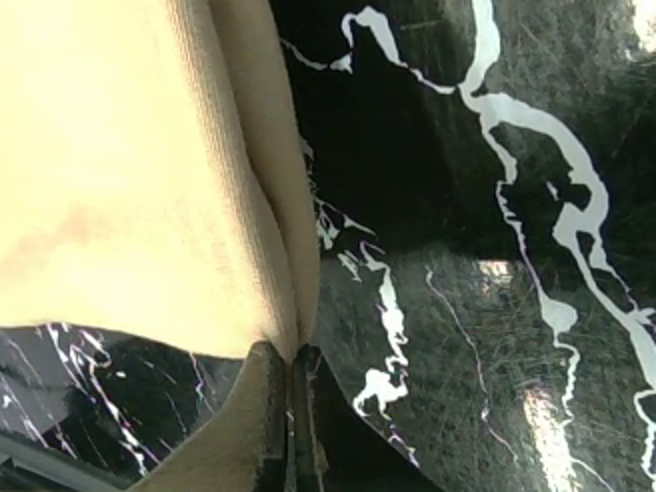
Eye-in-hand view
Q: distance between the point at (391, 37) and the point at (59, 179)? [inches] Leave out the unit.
4.2
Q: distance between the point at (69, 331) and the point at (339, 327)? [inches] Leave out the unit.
6.1
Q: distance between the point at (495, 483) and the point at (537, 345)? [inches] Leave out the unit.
1.7
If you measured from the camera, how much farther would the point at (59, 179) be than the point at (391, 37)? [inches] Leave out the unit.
2.6
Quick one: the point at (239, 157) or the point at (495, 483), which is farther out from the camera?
point at (495, 483)
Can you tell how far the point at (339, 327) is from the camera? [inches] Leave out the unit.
7.2
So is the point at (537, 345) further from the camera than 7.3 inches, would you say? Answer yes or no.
no
